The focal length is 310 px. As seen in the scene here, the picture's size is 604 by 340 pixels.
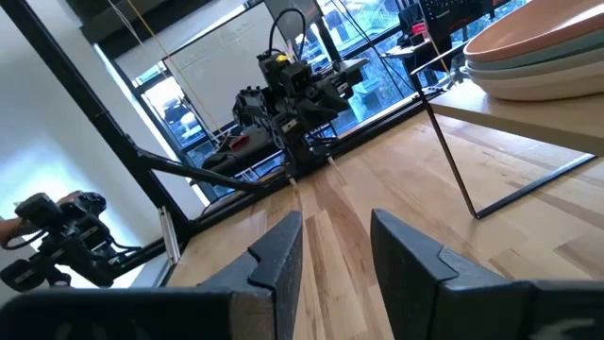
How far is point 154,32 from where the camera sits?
11.348 ft

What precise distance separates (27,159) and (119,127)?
2302 millimetres

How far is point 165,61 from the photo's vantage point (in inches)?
131.85

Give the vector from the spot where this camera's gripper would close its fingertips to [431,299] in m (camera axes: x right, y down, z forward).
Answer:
(0.015, 0.008, -0.046)

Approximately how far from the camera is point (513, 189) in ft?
1.18

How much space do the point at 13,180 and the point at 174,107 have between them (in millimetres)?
1708

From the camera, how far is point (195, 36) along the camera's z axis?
3.42 metres

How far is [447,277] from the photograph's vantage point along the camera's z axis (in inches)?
2.40

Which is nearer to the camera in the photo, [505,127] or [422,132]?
[505,127]

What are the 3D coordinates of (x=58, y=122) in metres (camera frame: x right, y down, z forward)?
(-2.160, -0.421, 2.606)

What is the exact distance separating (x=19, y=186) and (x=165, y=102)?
170.1cm

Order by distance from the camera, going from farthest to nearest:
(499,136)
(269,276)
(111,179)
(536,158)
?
(111,179), (499,136), (536,158), (269,276)

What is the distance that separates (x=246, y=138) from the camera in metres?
1.25

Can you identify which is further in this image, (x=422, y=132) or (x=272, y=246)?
(x=422, y=132)

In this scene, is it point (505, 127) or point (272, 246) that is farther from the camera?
point (505, 127)

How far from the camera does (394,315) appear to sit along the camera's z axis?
8.3 cm

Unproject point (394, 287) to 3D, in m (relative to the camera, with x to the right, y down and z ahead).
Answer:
(0.023, 0.031, 0.082)

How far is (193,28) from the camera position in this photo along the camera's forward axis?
11.362 feet

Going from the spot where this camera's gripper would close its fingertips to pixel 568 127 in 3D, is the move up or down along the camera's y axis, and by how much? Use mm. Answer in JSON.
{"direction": "up", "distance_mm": 42}

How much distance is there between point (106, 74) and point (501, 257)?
162.46 inches

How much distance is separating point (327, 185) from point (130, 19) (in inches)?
152.45

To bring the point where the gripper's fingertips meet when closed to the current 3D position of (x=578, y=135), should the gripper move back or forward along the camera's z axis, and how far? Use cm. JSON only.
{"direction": "forward", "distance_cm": 4.6}

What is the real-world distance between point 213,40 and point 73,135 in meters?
1.60

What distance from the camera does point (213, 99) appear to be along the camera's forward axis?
10.950 ft

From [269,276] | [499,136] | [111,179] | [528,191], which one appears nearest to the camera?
[269,276]

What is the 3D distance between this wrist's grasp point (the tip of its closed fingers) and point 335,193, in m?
0.49

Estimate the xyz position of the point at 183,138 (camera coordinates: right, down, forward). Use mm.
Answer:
(-1495, -392, 3649)
